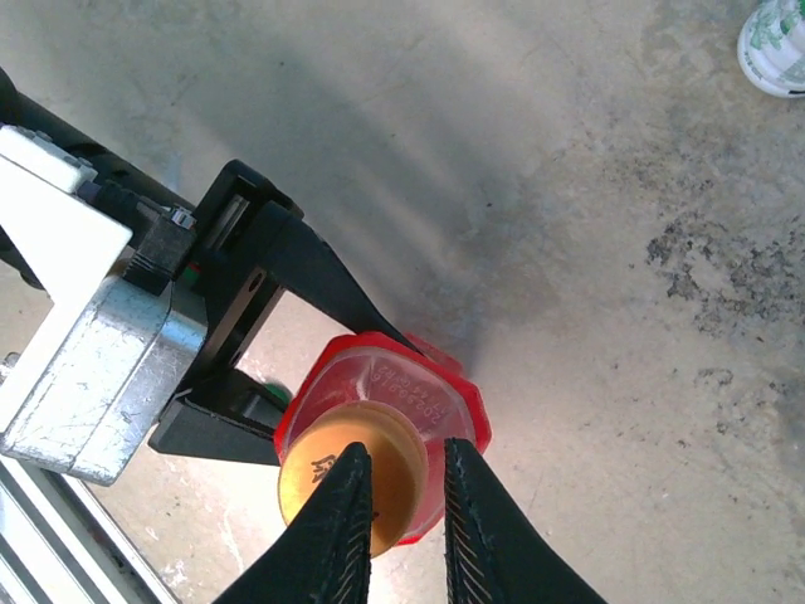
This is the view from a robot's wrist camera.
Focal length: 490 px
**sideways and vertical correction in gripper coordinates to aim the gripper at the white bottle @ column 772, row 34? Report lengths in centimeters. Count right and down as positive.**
(21.3, -7.8)

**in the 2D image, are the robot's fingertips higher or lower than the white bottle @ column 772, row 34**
lower

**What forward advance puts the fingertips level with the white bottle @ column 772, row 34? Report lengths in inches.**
10.2

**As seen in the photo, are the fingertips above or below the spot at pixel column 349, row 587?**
above

